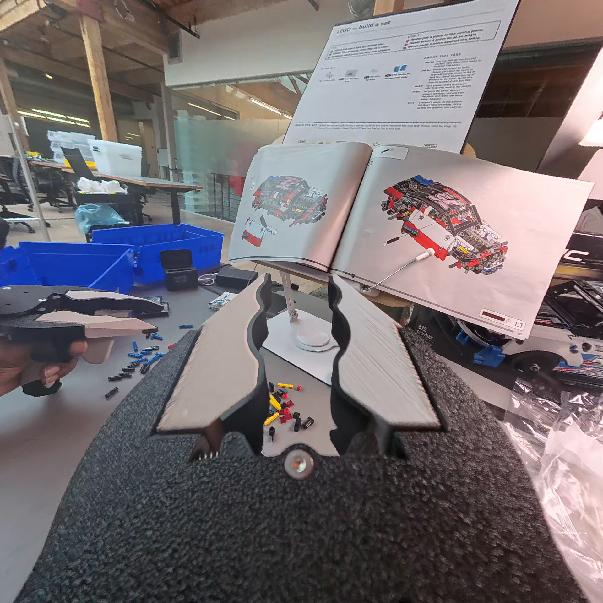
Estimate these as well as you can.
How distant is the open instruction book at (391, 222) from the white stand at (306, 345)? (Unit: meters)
0.257
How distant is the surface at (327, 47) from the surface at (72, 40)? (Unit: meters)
7.796
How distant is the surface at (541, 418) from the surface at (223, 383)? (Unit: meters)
0.480
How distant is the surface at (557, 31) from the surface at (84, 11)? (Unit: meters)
6.067
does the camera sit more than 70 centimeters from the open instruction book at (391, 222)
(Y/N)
N.
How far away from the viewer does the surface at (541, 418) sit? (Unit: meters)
0.357
